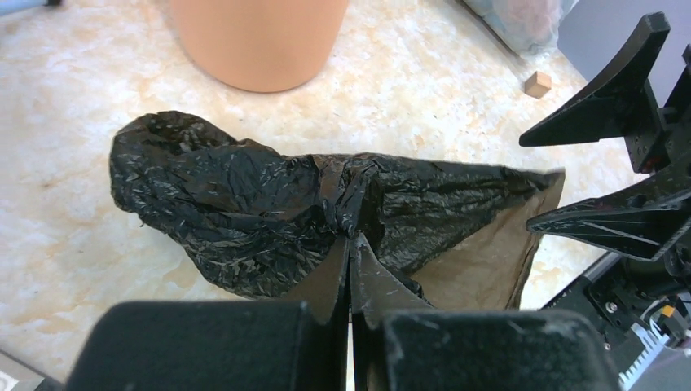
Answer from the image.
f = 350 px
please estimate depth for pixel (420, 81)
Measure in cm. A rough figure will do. The camera is 56 centimetres from pixel (420, 81).
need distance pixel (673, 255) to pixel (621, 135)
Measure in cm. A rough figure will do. The distance is about 26 centimetres.
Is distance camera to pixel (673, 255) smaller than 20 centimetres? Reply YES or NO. NO.
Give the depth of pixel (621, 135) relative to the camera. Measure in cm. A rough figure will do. 29 centimetres or so.
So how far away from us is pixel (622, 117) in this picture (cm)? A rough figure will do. Estimated at 27 centimetres.
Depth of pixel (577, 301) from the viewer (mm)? 470 millimetres from the camera.
